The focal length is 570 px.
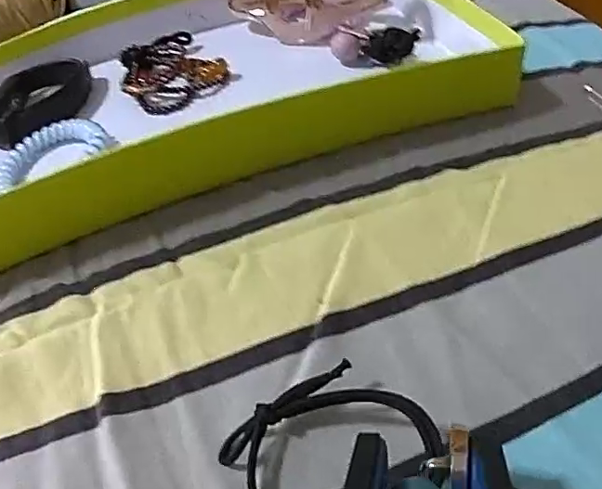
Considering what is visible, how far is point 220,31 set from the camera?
315 mm

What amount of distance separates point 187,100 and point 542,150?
0.527 feet

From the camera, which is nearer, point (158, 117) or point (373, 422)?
point (373, 422)

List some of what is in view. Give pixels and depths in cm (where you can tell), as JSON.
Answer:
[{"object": "striped bedspread", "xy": [154, 332], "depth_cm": 17.6}, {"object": "black hair tie", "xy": [331, 416]}, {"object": "green tray", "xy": [210, 184], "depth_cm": 21.5}]

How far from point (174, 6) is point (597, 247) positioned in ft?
0.84

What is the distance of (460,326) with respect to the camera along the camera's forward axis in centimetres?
16.7

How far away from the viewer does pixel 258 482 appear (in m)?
0.14

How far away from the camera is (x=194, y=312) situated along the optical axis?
7.07 inches

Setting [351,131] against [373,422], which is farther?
[351,131]

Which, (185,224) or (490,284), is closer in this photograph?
(490,284)

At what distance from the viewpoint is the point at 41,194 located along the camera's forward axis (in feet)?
0.61

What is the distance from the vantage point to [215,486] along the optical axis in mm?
140

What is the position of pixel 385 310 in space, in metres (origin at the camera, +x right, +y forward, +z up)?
(0.026, 0.174, -0.020)

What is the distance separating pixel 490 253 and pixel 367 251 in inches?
1.64

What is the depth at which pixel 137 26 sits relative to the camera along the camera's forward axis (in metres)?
0.30

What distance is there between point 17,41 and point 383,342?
26.2 cm

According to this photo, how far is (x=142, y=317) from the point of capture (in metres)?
0.18

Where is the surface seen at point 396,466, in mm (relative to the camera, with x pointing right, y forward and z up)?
(24, 140, -58)
